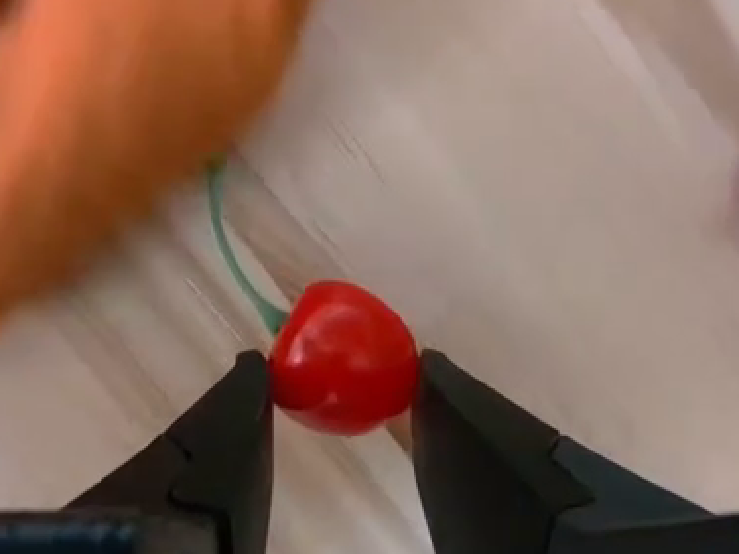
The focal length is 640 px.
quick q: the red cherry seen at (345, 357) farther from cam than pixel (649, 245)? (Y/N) N
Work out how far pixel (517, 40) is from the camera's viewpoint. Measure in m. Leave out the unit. 0.143
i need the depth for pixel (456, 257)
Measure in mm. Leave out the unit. 139
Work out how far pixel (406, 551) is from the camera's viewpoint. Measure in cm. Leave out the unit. 13.4
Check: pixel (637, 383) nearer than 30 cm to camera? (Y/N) Y
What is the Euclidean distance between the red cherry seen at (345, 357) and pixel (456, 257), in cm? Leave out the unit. 5.0
